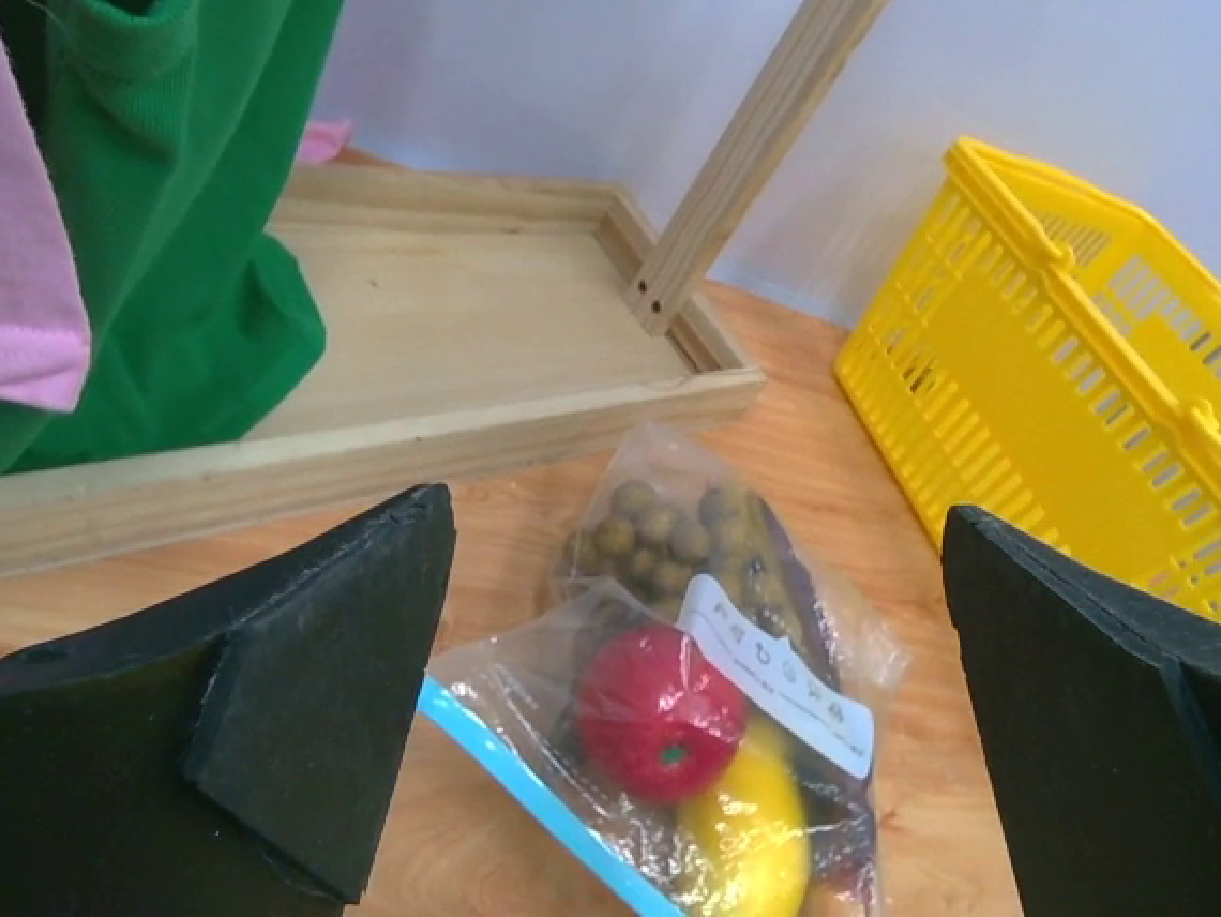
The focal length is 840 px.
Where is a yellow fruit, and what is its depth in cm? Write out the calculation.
Pixel: (746, 843)
Endpoints: (688, 831), (804, 817)
Span in the image = sqrt((804 - 688)**2 + (831 - 817)**2) = 117 px
True span ~ 5.5 cm
Depth = focal length * true span / span in the image = 840 * 5.5 / 117 = 39.5 cm
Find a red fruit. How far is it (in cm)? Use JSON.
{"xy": [660, 714], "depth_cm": 35.9}
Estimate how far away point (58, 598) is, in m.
0.36
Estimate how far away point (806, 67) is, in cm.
55.1
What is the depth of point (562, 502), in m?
0.54
